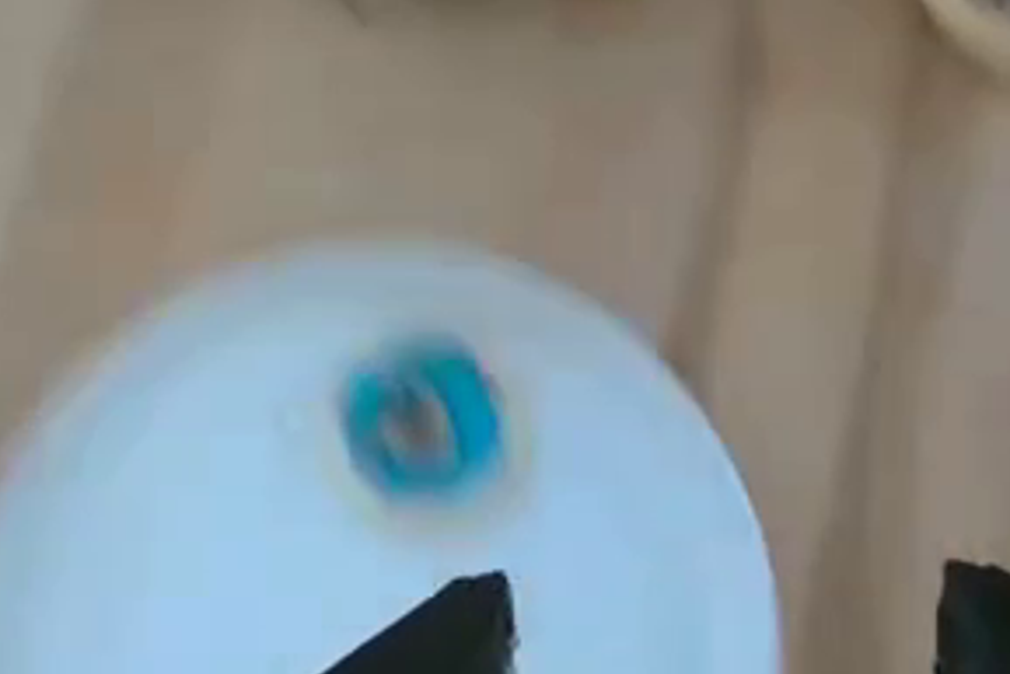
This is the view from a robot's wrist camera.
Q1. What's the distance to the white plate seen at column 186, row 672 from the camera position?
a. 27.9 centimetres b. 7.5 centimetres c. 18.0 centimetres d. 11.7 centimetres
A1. a. 27.9 centimetres

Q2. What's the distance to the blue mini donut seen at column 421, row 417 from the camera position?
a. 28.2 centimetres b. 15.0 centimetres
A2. a. 28.2 centimetres

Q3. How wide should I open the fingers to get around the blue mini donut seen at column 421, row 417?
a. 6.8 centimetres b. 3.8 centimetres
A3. b. 3.8 centimetres

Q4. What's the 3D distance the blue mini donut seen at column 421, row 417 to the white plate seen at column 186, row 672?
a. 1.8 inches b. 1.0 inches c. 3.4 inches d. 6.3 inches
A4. c. 3.4 inches

